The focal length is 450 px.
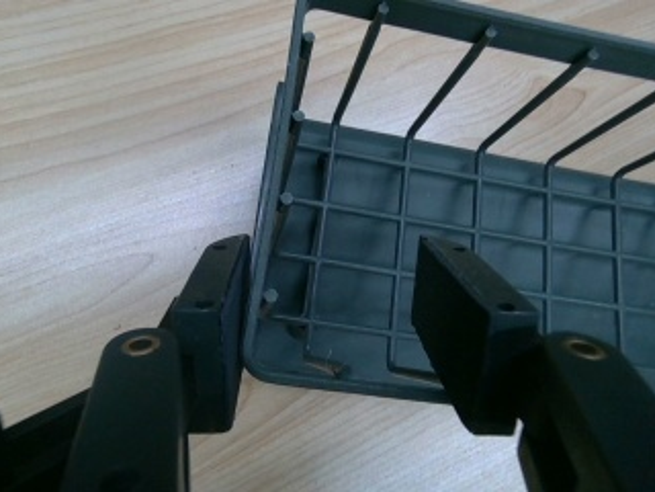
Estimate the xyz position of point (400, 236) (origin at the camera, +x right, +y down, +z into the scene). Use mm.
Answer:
(29, -4, 184)

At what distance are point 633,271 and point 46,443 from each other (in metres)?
0.225

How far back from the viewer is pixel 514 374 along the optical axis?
0.253ft

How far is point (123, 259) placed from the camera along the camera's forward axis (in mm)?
178

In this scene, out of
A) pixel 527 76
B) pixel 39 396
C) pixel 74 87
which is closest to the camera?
pixel 39 396

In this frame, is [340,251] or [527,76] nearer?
[340,251]

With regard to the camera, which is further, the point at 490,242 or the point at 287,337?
the point at 490,242

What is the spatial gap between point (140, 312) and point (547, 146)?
0.208 metres

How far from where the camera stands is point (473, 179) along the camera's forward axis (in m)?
0.197

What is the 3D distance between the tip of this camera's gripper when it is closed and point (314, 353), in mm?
63

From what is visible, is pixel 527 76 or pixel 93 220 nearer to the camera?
pixel 93 220

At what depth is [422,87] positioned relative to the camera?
0.737 feet

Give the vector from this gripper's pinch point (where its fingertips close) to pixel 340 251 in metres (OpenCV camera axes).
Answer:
(0.005, -0.005, 0.066)

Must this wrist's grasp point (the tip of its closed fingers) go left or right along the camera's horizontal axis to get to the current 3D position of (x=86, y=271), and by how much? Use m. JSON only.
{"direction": "left", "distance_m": 0.098}

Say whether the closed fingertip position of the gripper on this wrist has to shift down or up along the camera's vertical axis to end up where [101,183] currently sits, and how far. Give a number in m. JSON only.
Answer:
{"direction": "up", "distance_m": 0.034}

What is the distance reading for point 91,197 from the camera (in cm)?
18.1

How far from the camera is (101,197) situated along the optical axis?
181mm

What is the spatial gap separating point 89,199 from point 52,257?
1.10 inches

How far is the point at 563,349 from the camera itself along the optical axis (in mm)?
71

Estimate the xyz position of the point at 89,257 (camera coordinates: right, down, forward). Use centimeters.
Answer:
(-9.8, 0.5, 17.5)

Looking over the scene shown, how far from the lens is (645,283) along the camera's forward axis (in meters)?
0.203

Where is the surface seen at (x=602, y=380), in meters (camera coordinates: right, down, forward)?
(0.038, 0.019, 0.064)

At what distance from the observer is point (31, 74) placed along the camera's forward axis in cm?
18.7

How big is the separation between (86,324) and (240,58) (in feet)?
0.453

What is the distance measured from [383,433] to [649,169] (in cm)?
19.1

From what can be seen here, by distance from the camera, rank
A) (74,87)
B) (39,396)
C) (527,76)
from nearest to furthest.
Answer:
(39,396)
(74,87)
(527,76)

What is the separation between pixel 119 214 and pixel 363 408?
0.427ft
